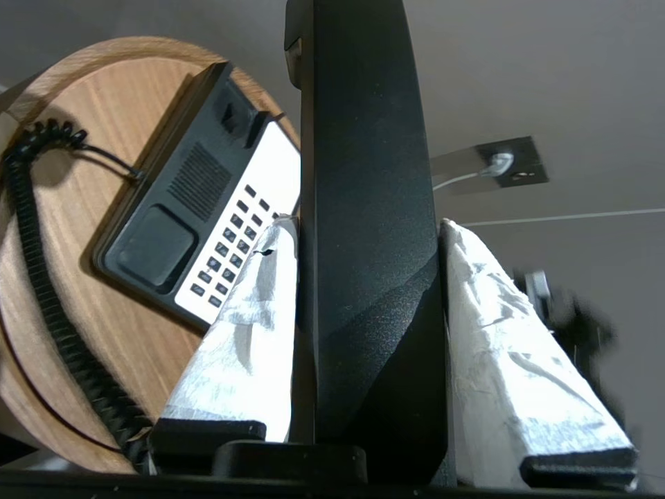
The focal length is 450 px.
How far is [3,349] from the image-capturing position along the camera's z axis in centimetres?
28.7

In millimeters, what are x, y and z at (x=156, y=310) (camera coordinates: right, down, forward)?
(-155, 54, 393)

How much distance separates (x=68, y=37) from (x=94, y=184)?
0.382 meters

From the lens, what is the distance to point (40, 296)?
31.4 cm

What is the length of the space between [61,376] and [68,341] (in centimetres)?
2.7

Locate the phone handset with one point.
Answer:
[359,104]

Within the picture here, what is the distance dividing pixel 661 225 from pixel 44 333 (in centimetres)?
104.8

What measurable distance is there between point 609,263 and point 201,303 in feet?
2.838

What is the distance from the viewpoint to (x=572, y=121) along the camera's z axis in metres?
0.676

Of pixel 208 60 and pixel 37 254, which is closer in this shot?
pixel 37 254

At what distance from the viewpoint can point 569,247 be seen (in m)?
0.969

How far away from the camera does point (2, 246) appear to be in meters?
0.297

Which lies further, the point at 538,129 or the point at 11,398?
the point at 538,129

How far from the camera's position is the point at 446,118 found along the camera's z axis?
685 millimetres

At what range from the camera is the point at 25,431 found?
0.967 feet

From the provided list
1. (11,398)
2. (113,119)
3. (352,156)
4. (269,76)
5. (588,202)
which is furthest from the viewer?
(588,202)

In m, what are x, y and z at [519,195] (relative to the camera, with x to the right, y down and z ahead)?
(0.377, -0.109, 0.912)

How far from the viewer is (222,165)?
408 mm
